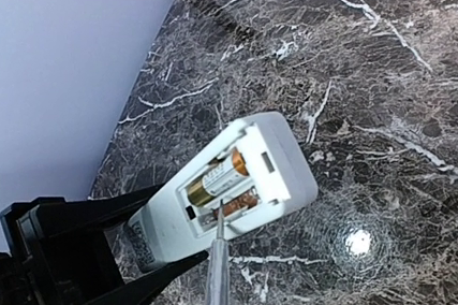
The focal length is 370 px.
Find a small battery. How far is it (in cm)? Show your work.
Pixel: (227, 173)
Edges: (209, 170), (226, 191)
Span in pixels = √((226 − 209)² + (191 − 170)²) = 27 px
True span ≈ 1.0 cm
Distance from the camera = focal length × true span / span in pixels = 370 × 1.0 / 27 = 13.7 cm
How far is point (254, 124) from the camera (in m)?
0.12
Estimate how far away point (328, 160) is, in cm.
32.0
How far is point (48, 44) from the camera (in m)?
0.65
